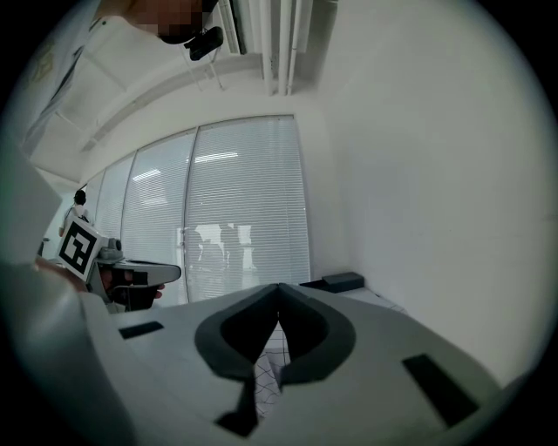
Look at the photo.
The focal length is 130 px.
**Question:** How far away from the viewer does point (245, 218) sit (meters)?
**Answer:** 1.053 m.

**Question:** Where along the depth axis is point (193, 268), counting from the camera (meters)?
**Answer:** Point (193, 268) sits about 0.993 m away.

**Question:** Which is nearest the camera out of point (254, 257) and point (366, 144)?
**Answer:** Point (366, 144) is closer.

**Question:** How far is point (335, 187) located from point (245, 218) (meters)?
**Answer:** roughly 0.791 m

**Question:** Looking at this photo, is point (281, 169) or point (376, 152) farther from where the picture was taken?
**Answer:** I think point (281, 169).

